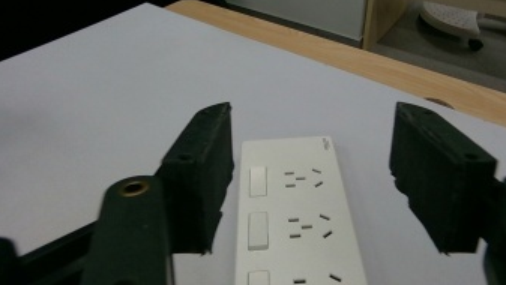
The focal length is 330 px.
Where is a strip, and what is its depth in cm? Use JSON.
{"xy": [295, 224], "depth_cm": 24.0}
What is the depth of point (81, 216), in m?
0.276
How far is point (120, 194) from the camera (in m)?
0.064
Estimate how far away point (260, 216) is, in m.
0.244
